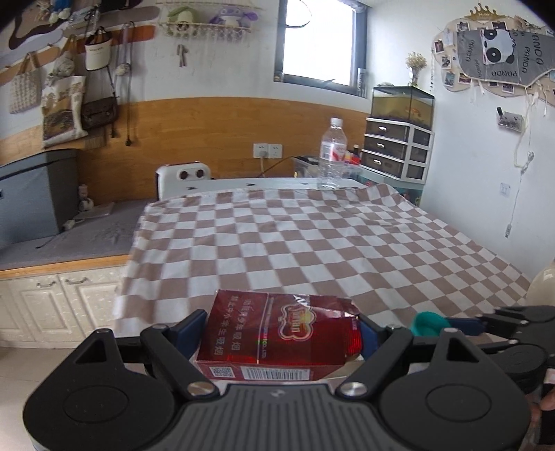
**Along the viewing direction, how far away is the spot at [462, 123]? Write numbers in words.**
eighty-nine centimetres

**Compare the depth of the spot at [238, 306] and the spot at [153, 349]; which is closer to the camera?**
the spot at [153, 349]

**How far does the camera sit from the spot at [258, 173]? Write numbers in words.**
one hundred forty-eight centimetres

**How far away does the spot at [433, 304] sit from the point where this was shot? Write numbers in words.**
thirty-one centimetres

